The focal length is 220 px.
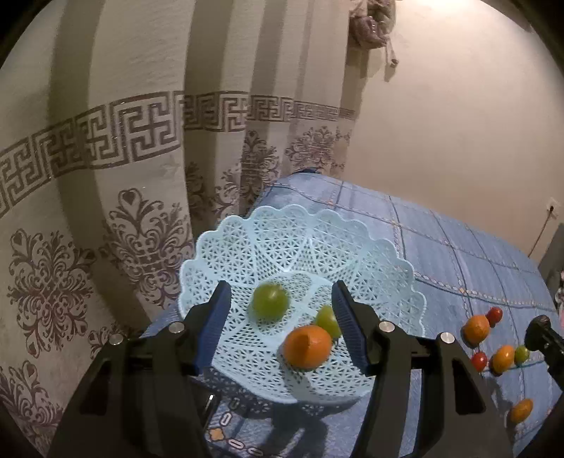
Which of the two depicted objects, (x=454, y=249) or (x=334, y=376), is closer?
(x=334, y=376)

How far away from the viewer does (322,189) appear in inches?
17.64

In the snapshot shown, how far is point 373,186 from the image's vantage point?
1088 mm

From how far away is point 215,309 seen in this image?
8.9 centimetres

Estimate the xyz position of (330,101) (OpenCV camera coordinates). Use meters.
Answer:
(0.158, -0.406, 0.582)

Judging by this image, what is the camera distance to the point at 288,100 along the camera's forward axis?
360 millimetres

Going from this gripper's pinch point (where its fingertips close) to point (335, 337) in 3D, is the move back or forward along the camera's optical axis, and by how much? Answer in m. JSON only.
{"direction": "forward", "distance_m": 0.040}

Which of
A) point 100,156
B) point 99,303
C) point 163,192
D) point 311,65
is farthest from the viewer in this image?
point 311,65

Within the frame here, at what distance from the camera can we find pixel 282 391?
0.364ft

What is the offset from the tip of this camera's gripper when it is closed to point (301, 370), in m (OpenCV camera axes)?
(0.018, 0.077, 0.017)

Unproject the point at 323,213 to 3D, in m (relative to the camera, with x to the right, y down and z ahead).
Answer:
(0.053, -0.022, 0.263)

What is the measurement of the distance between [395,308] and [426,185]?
1.07 metres

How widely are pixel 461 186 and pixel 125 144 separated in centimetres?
132.8

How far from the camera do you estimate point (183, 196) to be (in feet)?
0.62

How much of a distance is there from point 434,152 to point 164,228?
47.02 inches

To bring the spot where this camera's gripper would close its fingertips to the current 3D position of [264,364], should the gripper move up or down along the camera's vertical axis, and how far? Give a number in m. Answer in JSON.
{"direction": "down", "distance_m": 0.070}

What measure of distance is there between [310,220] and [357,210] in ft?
0.54

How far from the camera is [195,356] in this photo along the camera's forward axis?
2.45 inches

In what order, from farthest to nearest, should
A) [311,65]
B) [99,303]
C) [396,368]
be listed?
[311,65]
[99,303]
[396,368]

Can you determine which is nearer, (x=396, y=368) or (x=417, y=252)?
(x=396, y=368)

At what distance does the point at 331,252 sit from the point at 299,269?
45 mm

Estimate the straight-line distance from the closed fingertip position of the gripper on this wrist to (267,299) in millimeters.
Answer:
57

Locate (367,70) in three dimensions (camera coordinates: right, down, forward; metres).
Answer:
(0.437, -0.808, 0.802)

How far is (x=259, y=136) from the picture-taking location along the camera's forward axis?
379mm

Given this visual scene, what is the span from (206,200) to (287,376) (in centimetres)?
23.0

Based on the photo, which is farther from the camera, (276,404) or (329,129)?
(329,129)

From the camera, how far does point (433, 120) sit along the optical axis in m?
0.78
